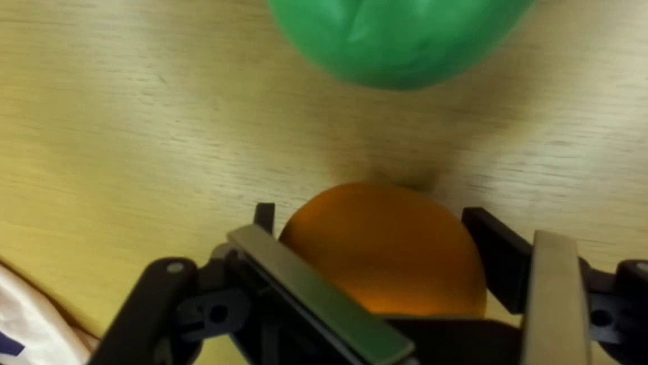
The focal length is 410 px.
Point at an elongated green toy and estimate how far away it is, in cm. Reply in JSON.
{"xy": [395, 22], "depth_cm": 9.3}
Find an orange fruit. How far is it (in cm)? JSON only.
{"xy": [385, 243], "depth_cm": 11.9}
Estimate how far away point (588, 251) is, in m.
0.19
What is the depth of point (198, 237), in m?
0.24
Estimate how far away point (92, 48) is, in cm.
20.0
